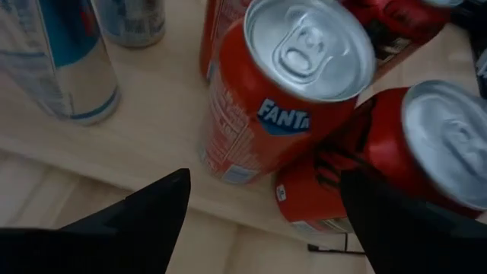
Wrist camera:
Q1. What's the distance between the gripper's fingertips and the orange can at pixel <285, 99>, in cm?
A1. 4.0 centimetres

